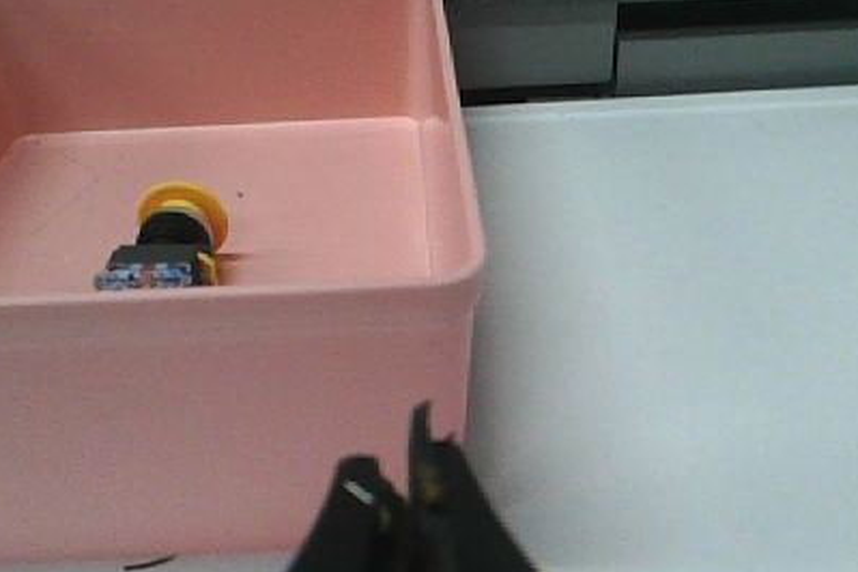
fingertip closer (the button at pixel <166, 244> or the pink bin at pixel <93, 401>) ... The pink bin
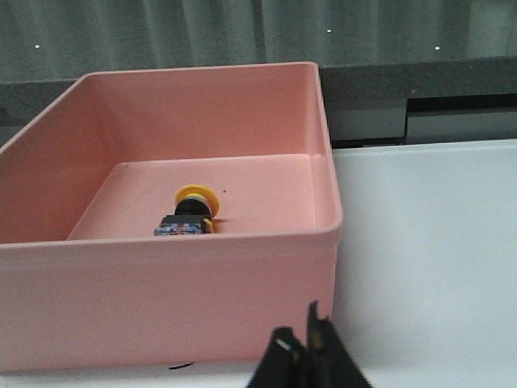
fingertip closer (the button at pixel <190, 212> or the pink bin at pixel <155, 289>) ... The pink bin
